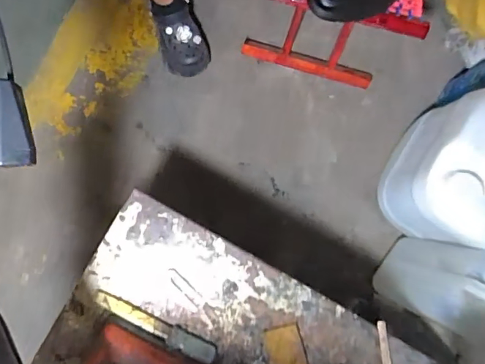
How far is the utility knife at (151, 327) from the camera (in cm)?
63.5
